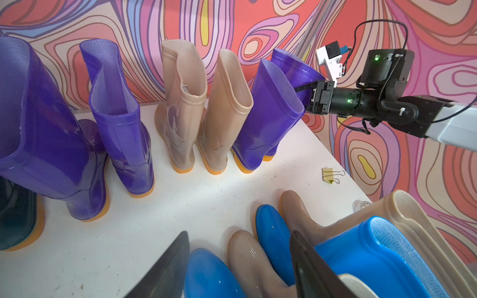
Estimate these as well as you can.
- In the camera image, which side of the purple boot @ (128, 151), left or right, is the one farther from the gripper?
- Left.
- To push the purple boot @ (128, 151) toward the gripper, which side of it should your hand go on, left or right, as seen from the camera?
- Left.
